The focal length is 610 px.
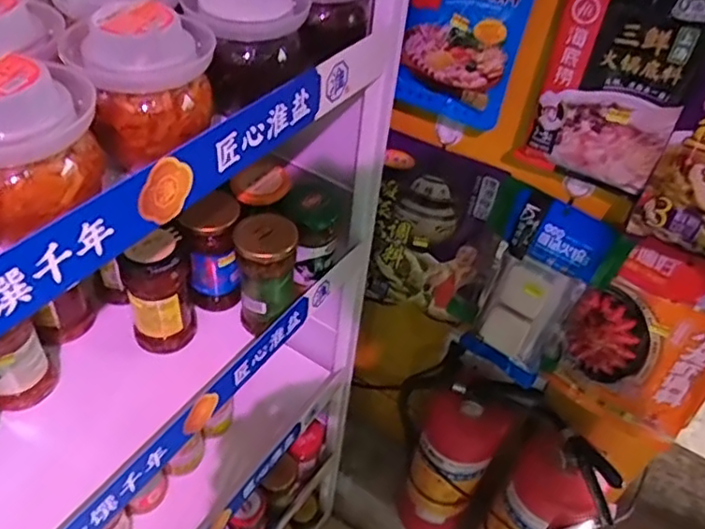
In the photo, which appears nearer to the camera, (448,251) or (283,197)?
(283,197)

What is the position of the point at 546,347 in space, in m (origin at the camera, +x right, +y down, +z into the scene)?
(0.265, 0.113, 0.831)

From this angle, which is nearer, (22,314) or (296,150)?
(22,314)

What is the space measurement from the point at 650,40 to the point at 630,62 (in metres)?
0.024

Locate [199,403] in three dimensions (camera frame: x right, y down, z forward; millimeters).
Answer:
(-146, 132, 580)

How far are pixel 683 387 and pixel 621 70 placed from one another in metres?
0.390

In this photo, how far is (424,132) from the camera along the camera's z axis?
0.797m

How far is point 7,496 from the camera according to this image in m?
0.565

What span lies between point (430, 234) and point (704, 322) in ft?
1.155

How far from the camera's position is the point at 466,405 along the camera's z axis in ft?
2.832

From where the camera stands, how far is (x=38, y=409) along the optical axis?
2.025 feet

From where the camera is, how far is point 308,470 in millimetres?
1061

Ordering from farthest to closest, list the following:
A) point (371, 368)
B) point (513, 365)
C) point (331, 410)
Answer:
point (371, 368)
point (331, 410)
point (513, 365)

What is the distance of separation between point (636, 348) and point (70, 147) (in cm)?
66.7

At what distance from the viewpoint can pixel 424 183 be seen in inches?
32.59

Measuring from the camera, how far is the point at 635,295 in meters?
0.741

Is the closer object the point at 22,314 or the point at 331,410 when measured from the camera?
the point at 22,314

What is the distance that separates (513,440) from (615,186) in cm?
52.9

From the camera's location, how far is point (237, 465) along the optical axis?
86.1 centimetres

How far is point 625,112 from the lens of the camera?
61.1 centimetres

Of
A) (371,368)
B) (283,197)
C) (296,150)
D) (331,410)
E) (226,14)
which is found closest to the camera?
(226,14)

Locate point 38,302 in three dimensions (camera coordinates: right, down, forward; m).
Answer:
(-0.180, 0.022, 0.349)

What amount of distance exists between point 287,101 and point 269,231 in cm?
16.8
